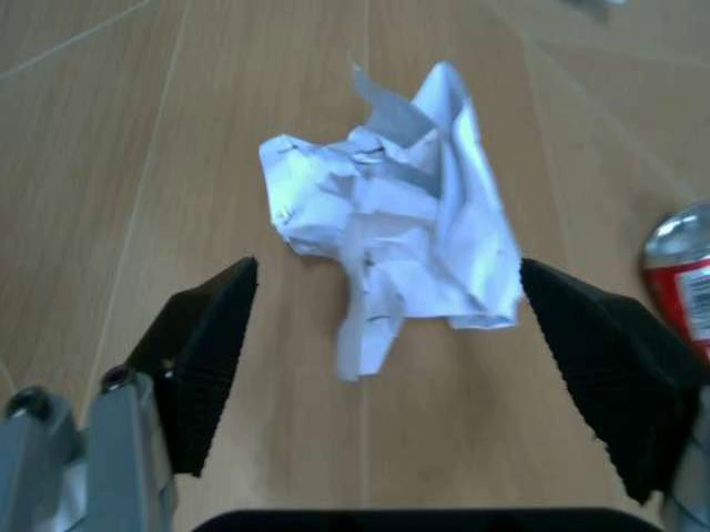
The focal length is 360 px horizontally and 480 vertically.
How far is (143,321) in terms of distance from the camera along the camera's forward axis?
21.7cm

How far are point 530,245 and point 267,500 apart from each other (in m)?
0.215

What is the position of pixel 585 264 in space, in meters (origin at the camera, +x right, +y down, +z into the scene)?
(0.169, -0.003, 0.260)

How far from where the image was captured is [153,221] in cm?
23.7

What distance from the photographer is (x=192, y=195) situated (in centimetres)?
24.5

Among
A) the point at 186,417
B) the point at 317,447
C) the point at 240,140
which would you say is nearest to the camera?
the point at 186,417

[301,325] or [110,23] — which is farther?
[110,23]

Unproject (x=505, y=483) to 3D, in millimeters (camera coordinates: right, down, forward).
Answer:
(90, 94, 210)

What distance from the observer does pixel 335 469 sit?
0.204 m

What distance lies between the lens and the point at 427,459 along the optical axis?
21.0 centimetres

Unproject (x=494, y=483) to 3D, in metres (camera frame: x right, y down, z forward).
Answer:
(0.083, 0.094, 0.209)

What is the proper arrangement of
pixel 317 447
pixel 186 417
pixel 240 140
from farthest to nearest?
pixel 240 140 > pixel 317 447 > pixel 186 417

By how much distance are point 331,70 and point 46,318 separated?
232 mm

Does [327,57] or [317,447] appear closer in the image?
[317,447]

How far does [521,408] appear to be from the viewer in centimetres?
22.4

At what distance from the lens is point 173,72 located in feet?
0.905

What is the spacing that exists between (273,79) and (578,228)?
0.249 meters

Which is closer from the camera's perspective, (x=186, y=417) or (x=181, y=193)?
(x=186, y=417)

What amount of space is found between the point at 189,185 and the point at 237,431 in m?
0.129

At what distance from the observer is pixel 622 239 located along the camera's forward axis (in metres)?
0.271

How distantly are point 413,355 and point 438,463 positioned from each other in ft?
0.162

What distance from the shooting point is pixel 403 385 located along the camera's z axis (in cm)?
22.1

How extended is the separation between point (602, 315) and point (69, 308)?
0.264m
